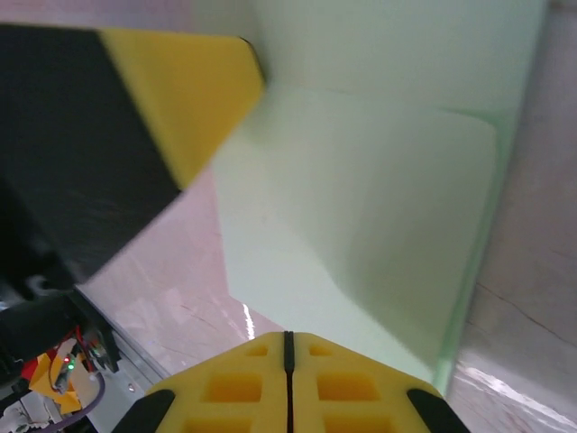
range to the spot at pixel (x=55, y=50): 6.3 cm.
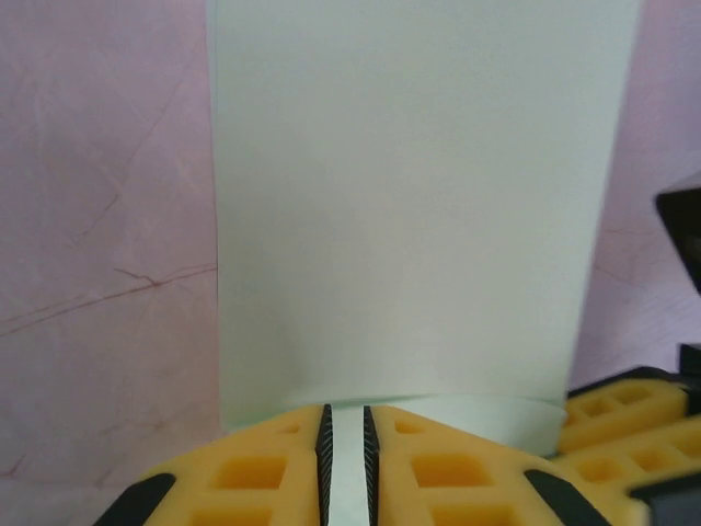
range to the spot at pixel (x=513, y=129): 13.1 cm.
